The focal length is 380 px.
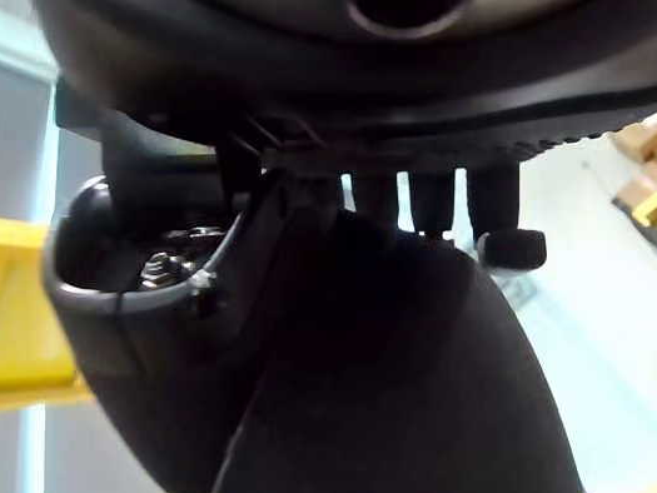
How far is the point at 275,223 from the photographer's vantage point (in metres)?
0.071

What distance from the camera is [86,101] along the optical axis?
0.225 feet

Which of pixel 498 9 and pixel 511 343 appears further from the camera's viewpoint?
pixel 511 343

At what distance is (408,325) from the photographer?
0.080 m

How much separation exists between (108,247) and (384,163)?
5.4 cm

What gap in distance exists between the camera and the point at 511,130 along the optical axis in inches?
2.47

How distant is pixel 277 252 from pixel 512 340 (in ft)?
0.198

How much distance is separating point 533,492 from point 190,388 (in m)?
0.064

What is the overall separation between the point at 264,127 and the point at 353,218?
0.039 metres

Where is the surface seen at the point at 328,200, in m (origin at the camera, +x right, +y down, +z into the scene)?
(0.000, -0.011, 0.090)

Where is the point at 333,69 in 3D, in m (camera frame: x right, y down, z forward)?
(0.001, -0.024, 0.051)

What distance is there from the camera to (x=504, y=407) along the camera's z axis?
75mm

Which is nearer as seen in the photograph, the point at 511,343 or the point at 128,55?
the point at 128,55

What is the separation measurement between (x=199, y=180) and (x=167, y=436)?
0.141 ft

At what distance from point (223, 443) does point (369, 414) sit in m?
0.025

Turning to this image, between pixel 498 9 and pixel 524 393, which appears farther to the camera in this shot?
pixel 524 393

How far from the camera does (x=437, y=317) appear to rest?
0.273 feet

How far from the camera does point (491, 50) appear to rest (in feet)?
0.158

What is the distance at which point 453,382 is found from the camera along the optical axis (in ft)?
0.242

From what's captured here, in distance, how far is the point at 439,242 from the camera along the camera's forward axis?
0.333 ft

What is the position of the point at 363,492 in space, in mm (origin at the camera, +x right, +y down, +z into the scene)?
(5, 36, 57)
